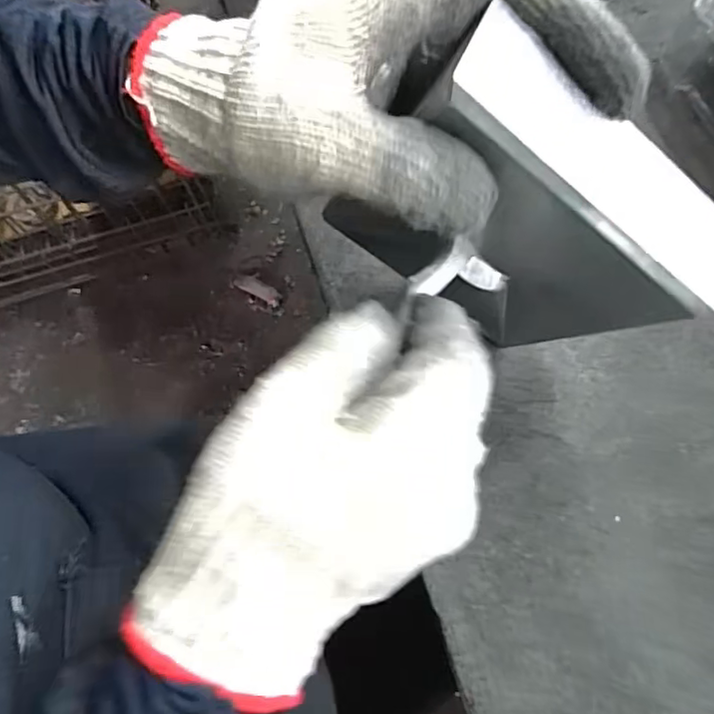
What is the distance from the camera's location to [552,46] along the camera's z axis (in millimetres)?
185

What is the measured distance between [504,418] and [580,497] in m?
0.057

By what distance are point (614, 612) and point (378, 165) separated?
24.0 centimetres

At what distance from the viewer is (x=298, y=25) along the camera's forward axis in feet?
0.635

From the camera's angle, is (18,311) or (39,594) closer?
(39,594)

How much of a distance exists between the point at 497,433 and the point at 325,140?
0.187 metres

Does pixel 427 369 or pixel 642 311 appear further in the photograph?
pixel 642 311

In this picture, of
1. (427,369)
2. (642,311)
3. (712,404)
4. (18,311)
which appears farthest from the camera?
(18,311)

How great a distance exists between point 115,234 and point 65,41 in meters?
0.868

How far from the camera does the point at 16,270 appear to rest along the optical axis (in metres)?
1.042

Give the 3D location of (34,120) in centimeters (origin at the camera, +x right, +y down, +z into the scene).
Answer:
(-13.8, -10.1, 25.2)

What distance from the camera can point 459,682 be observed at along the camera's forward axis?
26.6 cm

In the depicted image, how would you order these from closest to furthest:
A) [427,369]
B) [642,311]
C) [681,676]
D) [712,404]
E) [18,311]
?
[427,369], [642,311], [681,676], [712,404], [18,311]

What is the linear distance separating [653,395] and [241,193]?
3.498 ft

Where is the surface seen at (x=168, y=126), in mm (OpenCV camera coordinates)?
(-73, -89, 229)

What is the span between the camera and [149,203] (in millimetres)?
1041

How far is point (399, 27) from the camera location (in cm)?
18.9

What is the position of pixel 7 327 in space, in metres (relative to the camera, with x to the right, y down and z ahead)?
(-0.694, -0.056, 1.142)

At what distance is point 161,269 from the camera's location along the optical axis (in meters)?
1.216

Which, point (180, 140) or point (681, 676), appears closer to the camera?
point (180, 140)

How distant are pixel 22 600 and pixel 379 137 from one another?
0.856ft

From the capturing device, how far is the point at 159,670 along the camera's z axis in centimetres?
16.4

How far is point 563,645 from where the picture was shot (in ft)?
0.880
